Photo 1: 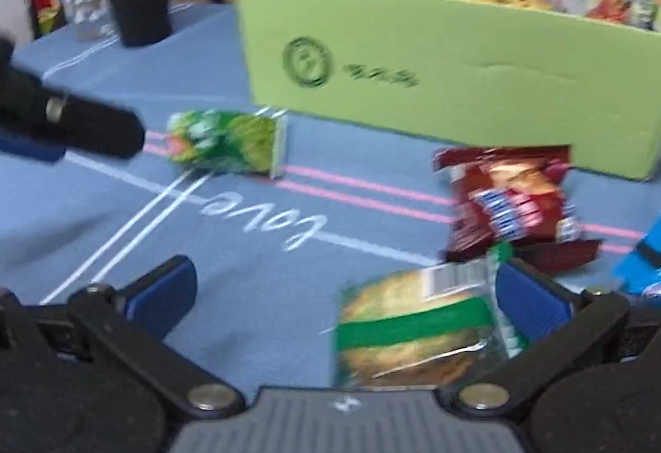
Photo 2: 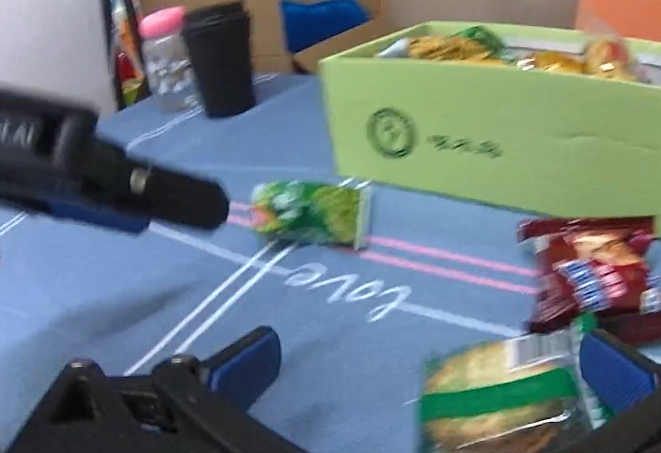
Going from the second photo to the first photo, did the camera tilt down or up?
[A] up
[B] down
[B]

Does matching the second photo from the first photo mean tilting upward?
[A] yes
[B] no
[A]

